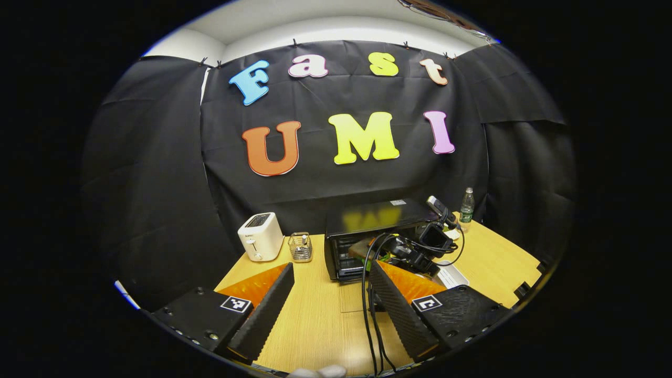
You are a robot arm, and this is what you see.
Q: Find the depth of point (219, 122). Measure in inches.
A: The camera is 29.3 in from point (219, 122).
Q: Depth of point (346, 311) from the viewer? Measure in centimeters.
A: Roughly 33.7 cm.
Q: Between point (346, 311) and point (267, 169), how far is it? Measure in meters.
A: That's roughly 0.788 m.
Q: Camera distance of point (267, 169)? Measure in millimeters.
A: Its depth is about 822 mm.
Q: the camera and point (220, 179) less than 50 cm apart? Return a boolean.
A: False
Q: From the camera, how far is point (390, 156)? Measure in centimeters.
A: Somewhere near 84.0 cm.
